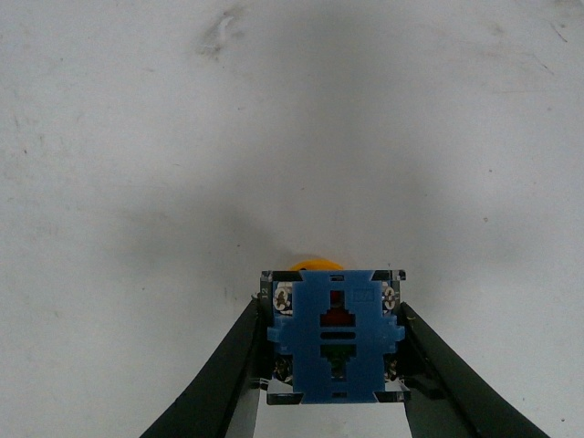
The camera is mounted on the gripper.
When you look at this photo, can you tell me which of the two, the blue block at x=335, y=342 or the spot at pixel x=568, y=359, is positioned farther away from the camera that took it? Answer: The spot at pixel x=568, y=359
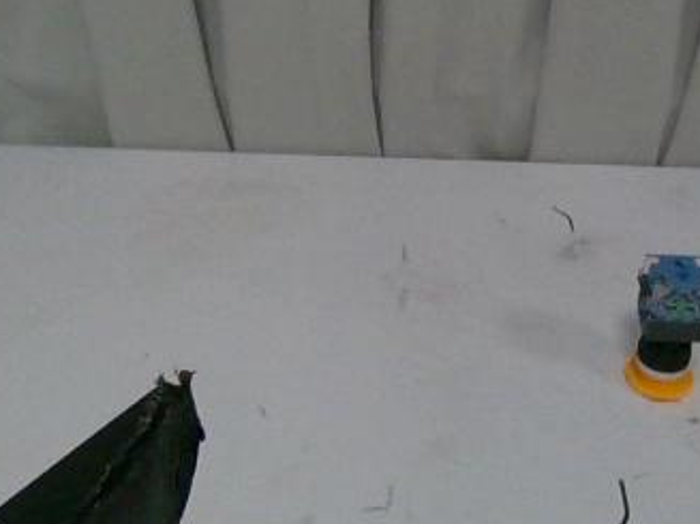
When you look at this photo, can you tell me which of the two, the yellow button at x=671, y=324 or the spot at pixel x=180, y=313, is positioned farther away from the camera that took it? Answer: The spot at pixel x=180, y=313
